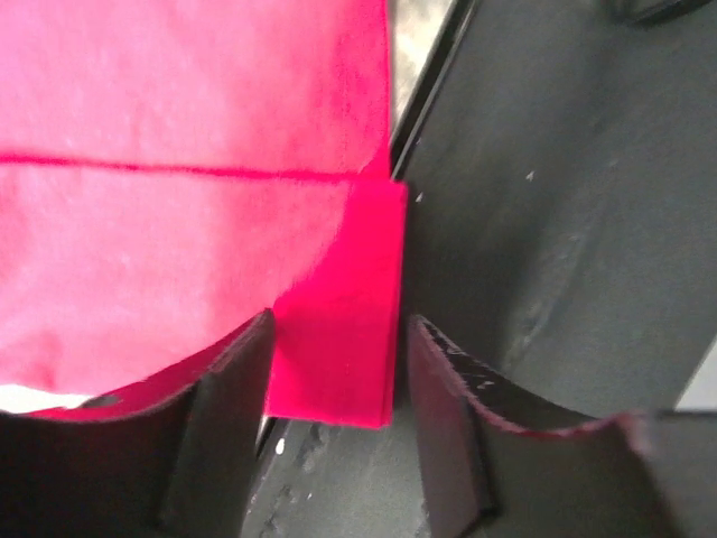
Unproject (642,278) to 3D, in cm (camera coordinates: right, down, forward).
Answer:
(9.2, 0.2, 14.1)

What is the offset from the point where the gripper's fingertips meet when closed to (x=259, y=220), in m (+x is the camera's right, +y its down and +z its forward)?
(-0.028, -0.036, 0.004)

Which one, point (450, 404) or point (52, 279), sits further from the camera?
point (52, 279)

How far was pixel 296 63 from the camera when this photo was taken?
147 millimetres

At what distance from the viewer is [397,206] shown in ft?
0.47

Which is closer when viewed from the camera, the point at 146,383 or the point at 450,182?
the point at 146,383

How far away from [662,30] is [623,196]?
0.05 meters

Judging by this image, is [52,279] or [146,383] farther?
[52,279]

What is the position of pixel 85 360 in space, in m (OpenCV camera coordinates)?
(-0.107, 0.035, 0.171)

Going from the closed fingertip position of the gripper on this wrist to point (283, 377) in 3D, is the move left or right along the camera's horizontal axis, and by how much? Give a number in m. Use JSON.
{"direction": "left", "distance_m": 0.020}

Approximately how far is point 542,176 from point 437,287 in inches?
1.94

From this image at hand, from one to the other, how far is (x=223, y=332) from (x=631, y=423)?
0.483ft

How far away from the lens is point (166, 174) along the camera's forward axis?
0.518 feet

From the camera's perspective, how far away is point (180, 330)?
0.16 metres

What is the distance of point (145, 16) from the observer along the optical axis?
5.98 inches

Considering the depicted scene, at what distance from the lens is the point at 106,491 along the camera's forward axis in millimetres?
56

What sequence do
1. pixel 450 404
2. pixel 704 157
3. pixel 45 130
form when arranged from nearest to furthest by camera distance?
1. pixel 450 404
2. pixel 704 157
3. pixel 45 130

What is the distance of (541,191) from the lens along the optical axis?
141 mm

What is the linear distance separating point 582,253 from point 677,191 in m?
0.03

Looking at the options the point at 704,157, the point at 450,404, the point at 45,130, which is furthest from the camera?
the point at 45,130

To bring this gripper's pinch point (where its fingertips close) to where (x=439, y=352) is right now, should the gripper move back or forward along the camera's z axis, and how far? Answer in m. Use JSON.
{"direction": "back", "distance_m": 0.043}

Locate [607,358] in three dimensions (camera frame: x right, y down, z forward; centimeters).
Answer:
(8.4, 2.9, 14.5)

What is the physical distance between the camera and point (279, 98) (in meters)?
0.15

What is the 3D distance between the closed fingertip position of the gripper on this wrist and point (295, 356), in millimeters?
20

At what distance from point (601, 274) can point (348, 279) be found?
0.271 ft

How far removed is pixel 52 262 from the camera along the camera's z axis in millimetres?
167

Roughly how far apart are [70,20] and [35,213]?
0.07 m
